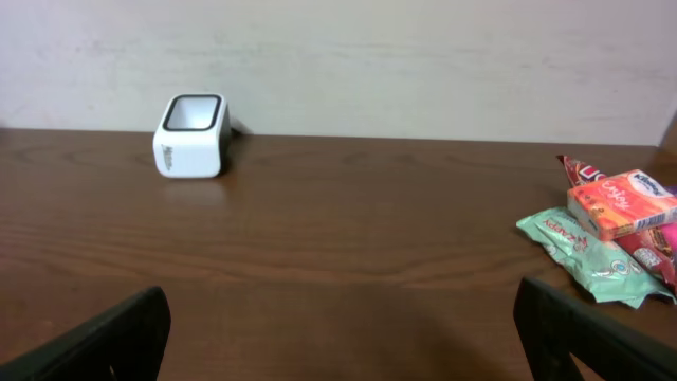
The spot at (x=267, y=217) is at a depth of 40.4 cm.
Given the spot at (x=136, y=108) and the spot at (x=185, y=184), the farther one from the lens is the spot at (x=136, y=108).
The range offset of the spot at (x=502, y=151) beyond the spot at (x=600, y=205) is 25.3 cm.
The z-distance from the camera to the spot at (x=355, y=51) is 53.2 cm.
